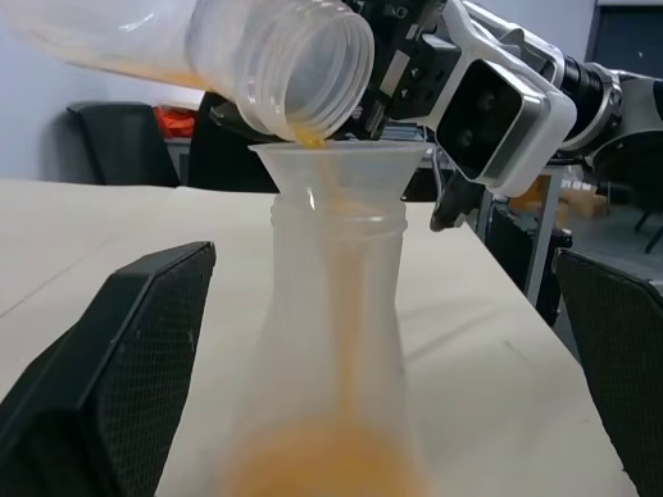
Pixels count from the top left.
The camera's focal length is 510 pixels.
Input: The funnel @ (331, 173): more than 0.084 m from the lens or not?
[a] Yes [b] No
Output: [a]
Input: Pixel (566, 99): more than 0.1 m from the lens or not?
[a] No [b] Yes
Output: [b]
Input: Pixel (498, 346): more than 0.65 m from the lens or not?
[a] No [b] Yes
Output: [a]
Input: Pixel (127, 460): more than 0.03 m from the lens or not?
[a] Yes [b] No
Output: [a]
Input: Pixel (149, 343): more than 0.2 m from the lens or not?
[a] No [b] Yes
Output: [a]
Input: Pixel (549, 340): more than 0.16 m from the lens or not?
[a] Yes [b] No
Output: [a]
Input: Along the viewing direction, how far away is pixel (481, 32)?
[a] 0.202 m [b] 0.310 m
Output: [a]
